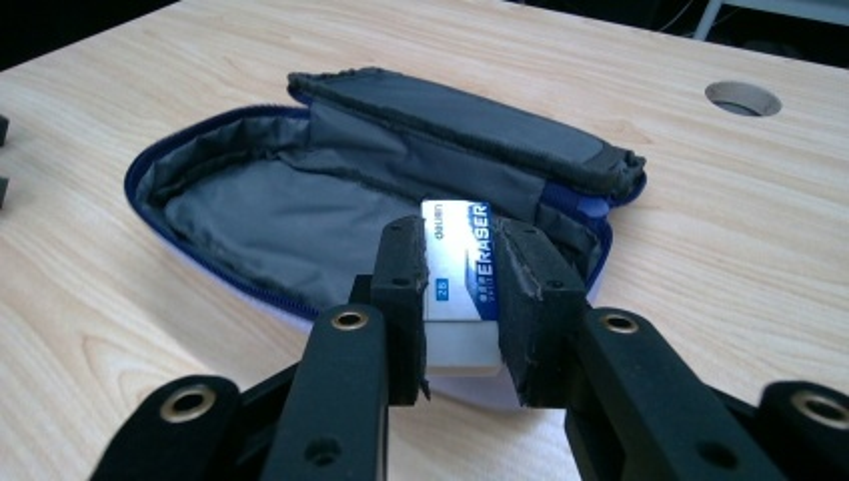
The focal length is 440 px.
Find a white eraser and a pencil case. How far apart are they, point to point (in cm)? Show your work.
White eraser: pixel (461, 293), depth ~ 9.5 cm
Pencil case: pixel (273, 189), depth ~ 25.2 cm
Offset in the image plane ~ 10.4 cm
Depth offset = 25.2 - 9.5 = 15.7 cm
Distance = sqrt(offset in the image plane**2 + depth offset**2) = sqrt(10.4**2 + 15.7**2) = 18.8 cm
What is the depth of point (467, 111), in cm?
24.6
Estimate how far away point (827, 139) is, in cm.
28.4
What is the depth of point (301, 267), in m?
0.214
